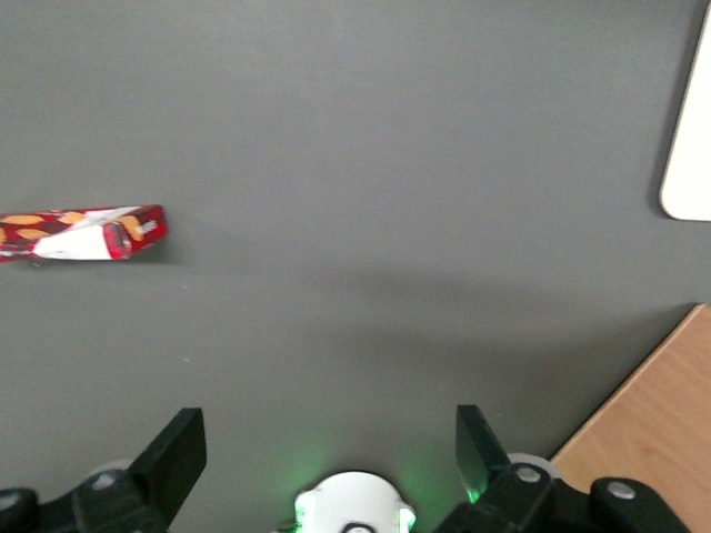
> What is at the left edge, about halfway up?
A red package with almond-like pictures
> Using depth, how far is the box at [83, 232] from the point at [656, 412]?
27.7 inches
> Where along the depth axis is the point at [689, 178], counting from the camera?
20.7 inches
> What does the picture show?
A grey surface with a red patterned package at the left, a white object and a wooden item at the right, and black gripper parts along the bottom edge.
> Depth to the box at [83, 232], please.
18.0 inches
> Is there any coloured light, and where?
Yes, a green glow at the bottom centre
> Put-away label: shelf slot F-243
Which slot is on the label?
The label says slot F-243.
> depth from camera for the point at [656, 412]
21.1 inches
